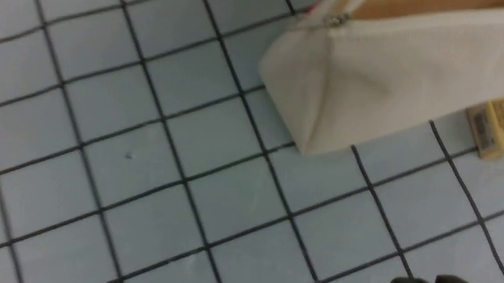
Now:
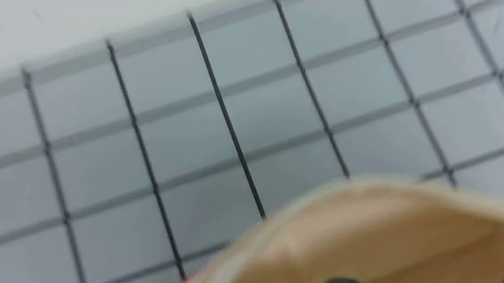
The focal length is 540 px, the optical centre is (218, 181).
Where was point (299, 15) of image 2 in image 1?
out of view
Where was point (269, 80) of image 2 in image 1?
out of view
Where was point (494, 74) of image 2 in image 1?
out of view
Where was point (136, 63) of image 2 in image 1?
out of view
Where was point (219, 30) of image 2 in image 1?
out of view
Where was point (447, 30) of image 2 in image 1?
out of view
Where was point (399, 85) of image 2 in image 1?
out of view
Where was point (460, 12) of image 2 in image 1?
out of view
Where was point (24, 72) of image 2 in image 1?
out of view
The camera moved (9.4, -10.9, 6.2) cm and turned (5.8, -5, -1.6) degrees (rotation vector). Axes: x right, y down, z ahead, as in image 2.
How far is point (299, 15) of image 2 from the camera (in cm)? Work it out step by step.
In image 1: out of view, so can't triangulate
Depth ~ 32.9 cm
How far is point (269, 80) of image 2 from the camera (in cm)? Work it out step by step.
In image 1: out of view, so can't triangulate
Depth ~ 31.5 cm
